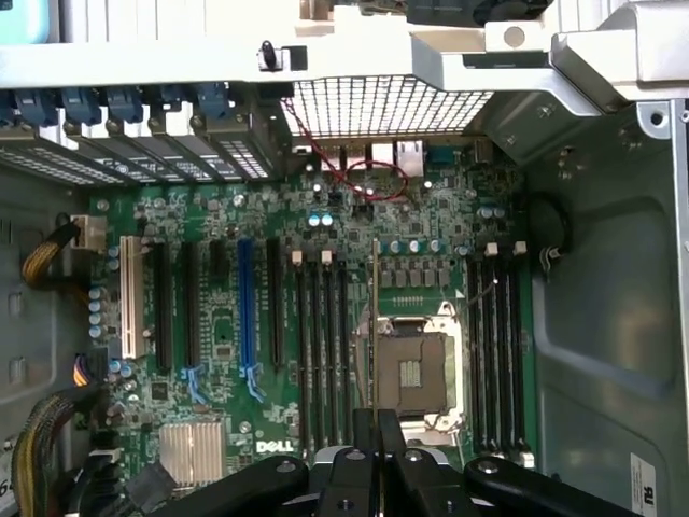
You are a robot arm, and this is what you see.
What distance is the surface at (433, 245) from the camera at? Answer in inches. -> Approx. 12.0 inches
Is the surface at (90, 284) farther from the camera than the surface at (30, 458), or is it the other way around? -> The surface at (90, 284)
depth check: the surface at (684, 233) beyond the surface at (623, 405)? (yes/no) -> No
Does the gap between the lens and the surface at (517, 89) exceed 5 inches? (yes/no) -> Yes
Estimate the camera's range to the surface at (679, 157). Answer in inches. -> Approx. 6.4 inches
